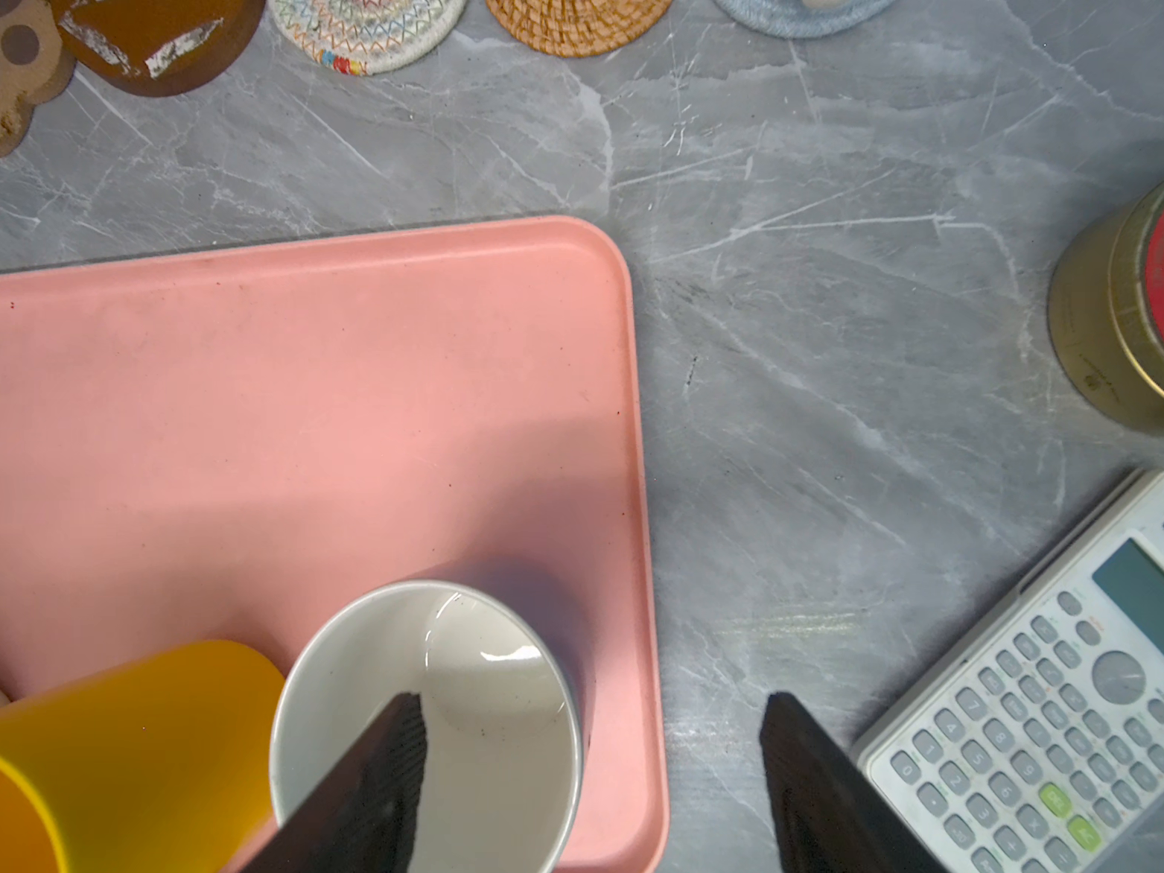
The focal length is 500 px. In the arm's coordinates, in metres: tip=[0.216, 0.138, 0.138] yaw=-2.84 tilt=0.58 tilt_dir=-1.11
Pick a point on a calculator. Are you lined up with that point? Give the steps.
Calculator: pixel (1037, 743)
Spot straight below the gripper: (624, 588)
Error right in the picture ≈ 0.156 m
Error up in the picture ≈ -0.050 m
Picture right, in the arm's axes = (cos(yaw), sin(yaw)) = (cos(-2.84), sin(-2.84)) = (-0.955, -0.297)
Picture up, in the arm's axes = (-sin(yaw), cos(yaw)) = (0.297, -0.955)
Move = error right · picture right + error up · picture up = 0.156 · (-0.955, -0.297) + (-0.050) · (0.297, -0.955) = (-0.164, 0.001) m
Target = tip + move = (0.216, 0.138) + (-0.164, 0.001) = (0.052, 0.139) m
Distance to move = √((-0.164)² + 0.001²) = 0.164 m
Lined up (within 0.02 m)? 0.164 ≥ 0.02, so no
